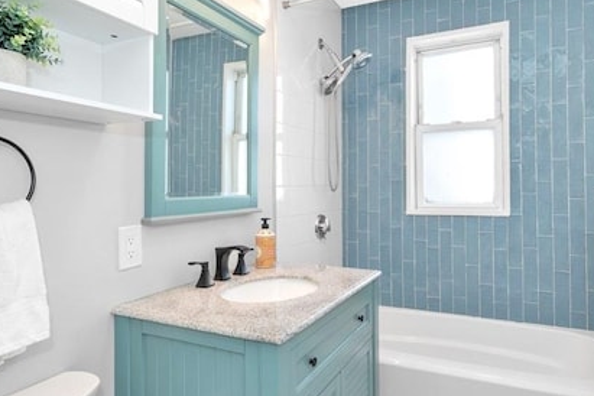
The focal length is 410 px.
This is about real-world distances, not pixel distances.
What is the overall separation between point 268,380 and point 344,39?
2487 mm

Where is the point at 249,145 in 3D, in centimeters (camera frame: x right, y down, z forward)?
(-21, -25, 186)

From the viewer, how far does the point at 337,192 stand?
2.83 m

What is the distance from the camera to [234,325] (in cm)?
109

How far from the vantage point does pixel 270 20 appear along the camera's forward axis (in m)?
2.06

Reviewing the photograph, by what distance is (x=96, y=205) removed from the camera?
1257mm

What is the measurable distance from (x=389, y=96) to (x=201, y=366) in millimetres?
2178

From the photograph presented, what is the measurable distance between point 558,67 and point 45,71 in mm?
2526

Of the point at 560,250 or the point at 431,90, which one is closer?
the point at 560,250

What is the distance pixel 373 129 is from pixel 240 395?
210cm

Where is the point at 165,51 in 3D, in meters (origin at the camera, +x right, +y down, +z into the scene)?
(-0.45, -0.51, 1.42)

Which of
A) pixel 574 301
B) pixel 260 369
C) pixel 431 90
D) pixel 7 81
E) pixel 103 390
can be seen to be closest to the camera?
pixel 7 81

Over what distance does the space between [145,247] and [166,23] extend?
0.77 m

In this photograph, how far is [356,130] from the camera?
2.86 metres

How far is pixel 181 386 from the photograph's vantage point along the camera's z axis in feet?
3.91

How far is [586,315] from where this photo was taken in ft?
7.32

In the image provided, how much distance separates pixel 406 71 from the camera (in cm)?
268

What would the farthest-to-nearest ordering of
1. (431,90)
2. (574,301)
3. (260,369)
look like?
(431,90) > (574,301) > (260,369)

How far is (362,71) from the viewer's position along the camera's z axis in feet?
9.28

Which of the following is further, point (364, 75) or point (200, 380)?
point (364, 75)

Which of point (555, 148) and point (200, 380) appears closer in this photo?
point (200, 380)

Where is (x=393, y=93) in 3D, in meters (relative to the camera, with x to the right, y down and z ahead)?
(0.68, -0.73, 2.73)

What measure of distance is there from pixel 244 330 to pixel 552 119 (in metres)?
2.20
